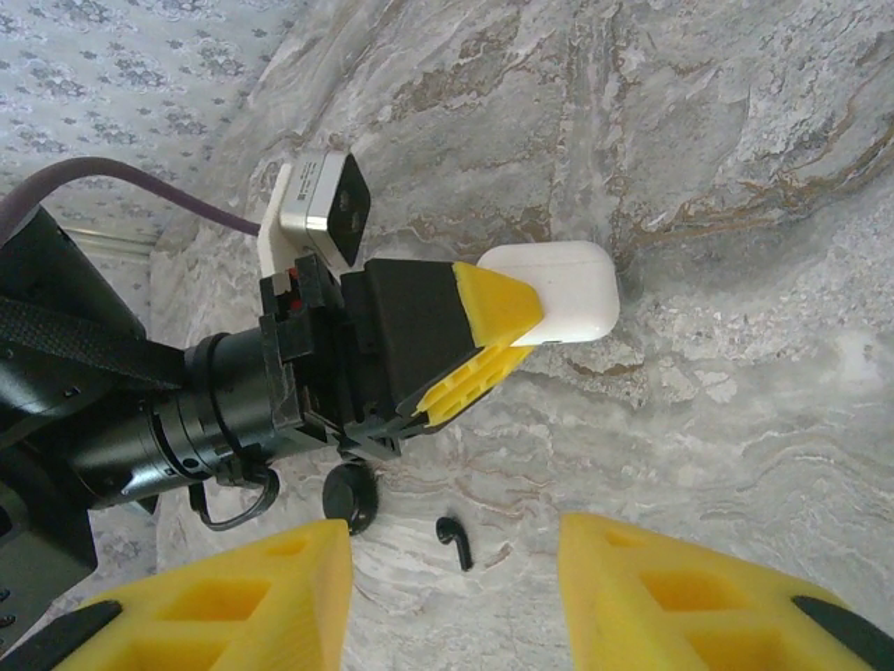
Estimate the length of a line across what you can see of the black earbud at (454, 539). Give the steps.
Actual size ~ 3.1 cm
Edge pixels: (442, 518), (470, 568)
Size in pixels = sqrt((470 - 442)**2 + (568 - 518)**2) = 57 px
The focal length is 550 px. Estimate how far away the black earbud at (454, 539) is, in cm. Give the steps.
Distance = focal length * actual size / size in pixels = 550 * 3.1 / 57 = 29.9 cm
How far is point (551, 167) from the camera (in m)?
0.285
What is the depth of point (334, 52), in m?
0.470
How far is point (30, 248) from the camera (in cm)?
16.8
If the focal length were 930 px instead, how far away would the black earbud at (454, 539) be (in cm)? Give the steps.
Distance = focal length * actual size / size in pixels = 930 * 3.1 / 57 = 50.6 cm
